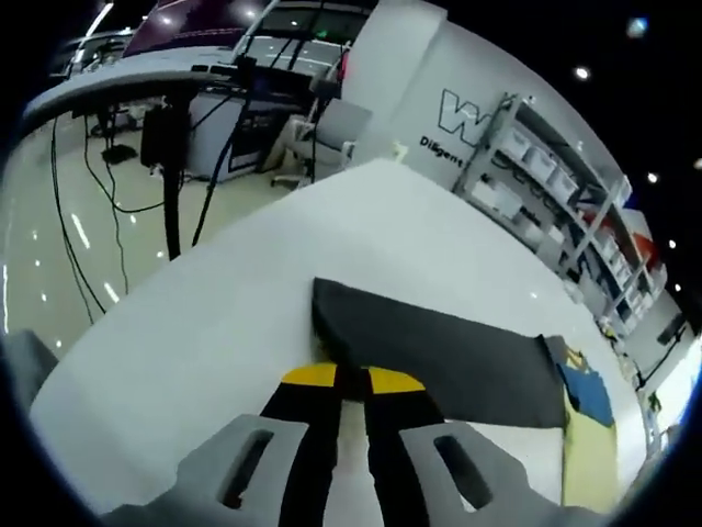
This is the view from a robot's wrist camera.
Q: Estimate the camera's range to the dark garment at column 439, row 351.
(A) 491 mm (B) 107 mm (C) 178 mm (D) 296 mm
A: (C)
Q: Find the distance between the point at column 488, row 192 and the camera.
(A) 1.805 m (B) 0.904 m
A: (A)
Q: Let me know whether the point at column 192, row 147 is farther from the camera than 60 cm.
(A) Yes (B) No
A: (A)
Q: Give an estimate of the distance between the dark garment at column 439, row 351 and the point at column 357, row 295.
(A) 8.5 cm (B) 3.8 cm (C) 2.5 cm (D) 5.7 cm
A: (A)
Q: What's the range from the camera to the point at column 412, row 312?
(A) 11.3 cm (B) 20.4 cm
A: (B)
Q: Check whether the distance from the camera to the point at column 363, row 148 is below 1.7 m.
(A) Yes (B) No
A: (B)
